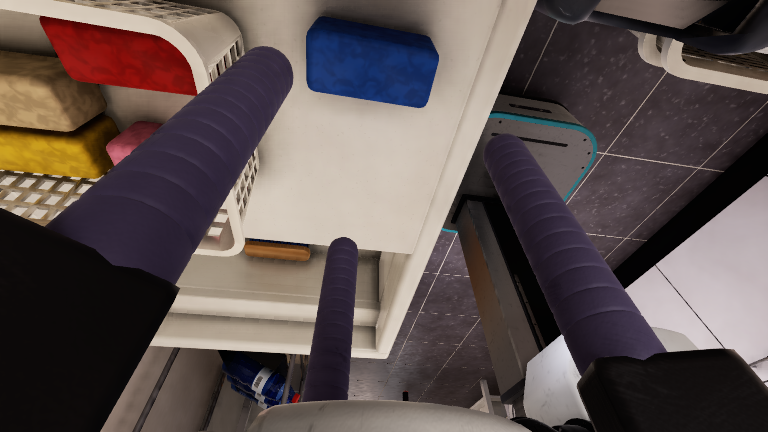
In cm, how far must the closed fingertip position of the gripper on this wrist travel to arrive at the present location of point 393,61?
15.0

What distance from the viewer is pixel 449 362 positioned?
272.9 centimetres

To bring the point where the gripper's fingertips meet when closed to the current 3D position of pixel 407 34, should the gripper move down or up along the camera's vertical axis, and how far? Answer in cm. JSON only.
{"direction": "up", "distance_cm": 13.9}

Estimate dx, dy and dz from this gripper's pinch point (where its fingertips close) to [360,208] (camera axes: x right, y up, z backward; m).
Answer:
(-0.030, -0.013, -0.298)

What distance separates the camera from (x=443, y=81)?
31.7 centimetres

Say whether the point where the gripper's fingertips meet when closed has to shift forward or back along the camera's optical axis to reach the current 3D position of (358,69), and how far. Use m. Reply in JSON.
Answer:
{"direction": "forward", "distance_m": 0.113}

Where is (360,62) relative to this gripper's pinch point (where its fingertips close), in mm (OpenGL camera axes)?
(-15, 102, -109)

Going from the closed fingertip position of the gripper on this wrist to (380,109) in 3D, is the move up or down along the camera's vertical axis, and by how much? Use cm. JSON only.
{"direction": "up", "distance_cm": 9.4}

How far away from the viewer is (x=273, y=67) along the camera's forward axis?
91 mm

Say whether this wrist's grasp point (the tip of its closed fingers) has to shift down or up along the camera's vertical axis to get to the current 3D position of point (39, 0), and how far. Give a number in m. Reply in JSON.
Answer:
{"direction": "up", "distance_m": 0.093}

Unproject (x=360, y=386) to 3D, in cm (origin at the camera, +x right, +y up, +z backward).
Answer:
(-24.2, -175.7, -312.4)

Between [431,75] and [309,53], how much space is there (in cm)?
10.2

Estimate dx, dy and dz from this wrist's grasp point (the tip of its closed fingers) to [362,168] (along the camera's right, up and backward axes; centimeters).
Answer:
(-2.3, 3.7, -25.1)

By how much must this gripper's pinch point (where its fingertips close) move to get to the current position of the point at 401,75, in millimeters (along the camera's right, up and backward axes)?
(19, 94, -116)

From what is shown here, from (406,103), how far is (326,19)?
9.9cm

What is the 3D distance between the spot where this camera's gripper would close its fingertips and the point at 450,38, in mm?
221

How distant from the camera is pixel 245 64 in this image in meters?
0.09

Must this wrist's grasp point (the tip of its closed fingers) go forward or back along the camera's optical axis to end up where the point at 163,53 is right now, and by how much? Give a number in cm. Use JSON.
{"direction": "forward", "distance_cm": 9.9}

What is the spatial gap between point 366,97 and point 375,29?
59mm

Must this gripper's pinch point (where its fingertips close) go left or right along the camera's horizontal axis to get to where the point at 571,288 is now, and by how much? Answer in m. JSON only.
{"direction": "right", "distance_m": 0.048}
